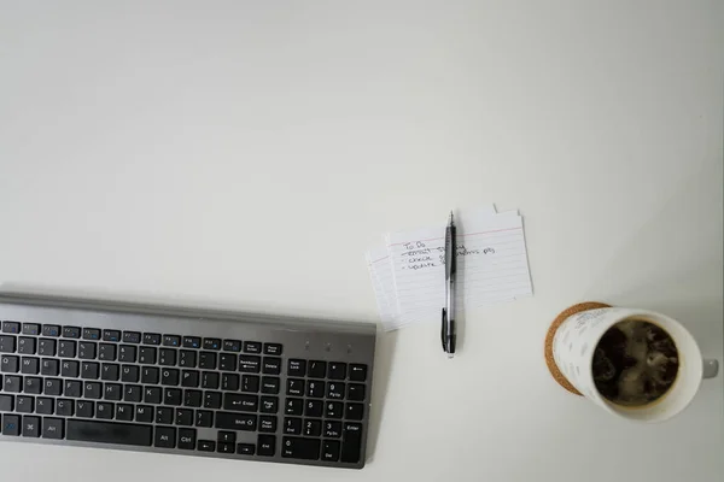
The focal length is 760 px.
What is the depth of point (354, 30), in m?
0.694
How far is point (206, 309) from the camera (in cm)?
71.8
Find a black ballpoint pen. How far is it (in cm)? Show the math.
Location: (449, 289)
Endpoints: (448, 357), (451, 211)
Apparent size = √((451 − 448)² + (357 − 211)²) = 146 px
Physical size ≈ 13.5 cm
Distance from the camera = focal length × physical size ÷ apparent size = 760 × 13.5 ÷ 146 = 70.3 cm
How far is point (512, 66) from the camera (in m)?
0.697
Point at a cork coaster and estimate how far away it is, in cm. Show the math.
Location: (552, 335)
Endpoints: (554, 378), (579, 303)
Apparent size = √((579 − 554)² + (378 − 303)²) = 79 px
Physical size ≈ 7.4 cm
Distance from the camera = focal length × physical size ÷ apparent size = 760 × 7.4 ÷ 79 = 71.2 cm
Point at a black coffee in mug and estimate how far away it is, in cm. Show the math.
Location: (635, 363)
Endpoints: (608, 400), (660, 328)
Apparent size = √((660 − 608)² + (400 − 328)²) = 89 px
Physical size ≈ 7.6 cm
Distance from the camera = focal length × physical size ÷ apparent size = 760 × 7.6 ÷ 89 = 64.9 cm
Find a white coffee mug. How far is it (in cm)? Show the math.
Location: (588, 339)
Endpoints: (553, 339), (714, 375)
Apparent size = √((714 − 553)² + (375 − 339)²) = 165 px
Physical size ≈ 13.5 cm
Distance from the camera = focal length × physical size ÷ apparent size = 760 × 13.5 ÷ 165 = 62.2 cm
